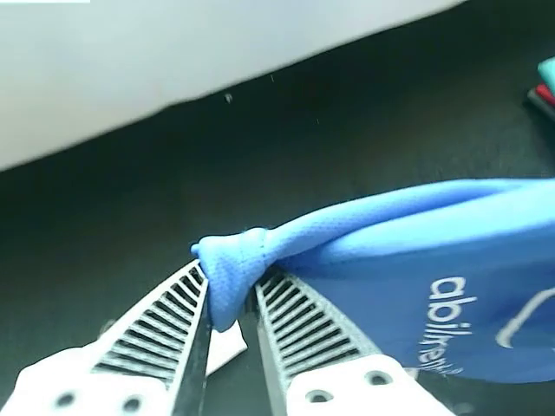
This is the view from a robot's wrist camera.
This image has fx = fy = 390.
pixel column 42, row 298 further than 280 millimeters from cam yes
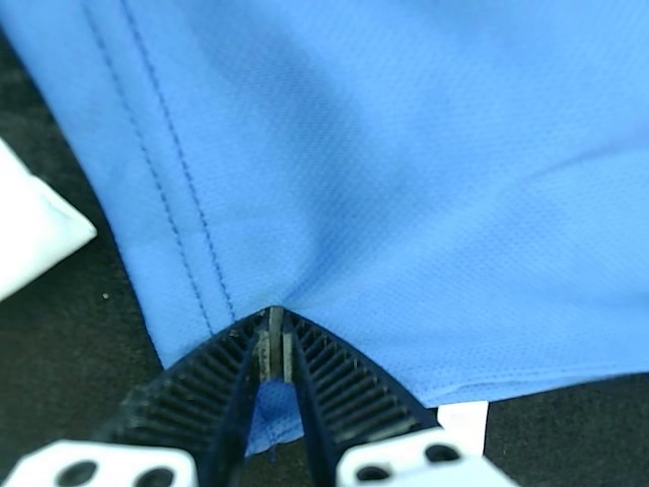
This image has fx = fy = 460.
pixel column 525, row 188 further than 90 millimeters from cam yes
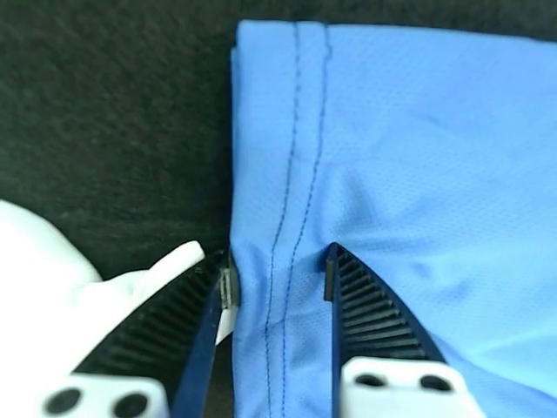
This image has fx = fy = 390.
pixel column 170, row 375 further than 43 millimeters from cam yes
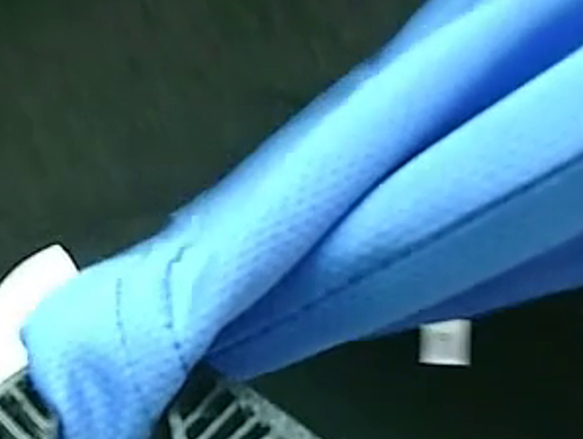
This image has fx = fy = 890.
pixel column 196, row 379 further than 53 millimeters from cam yes
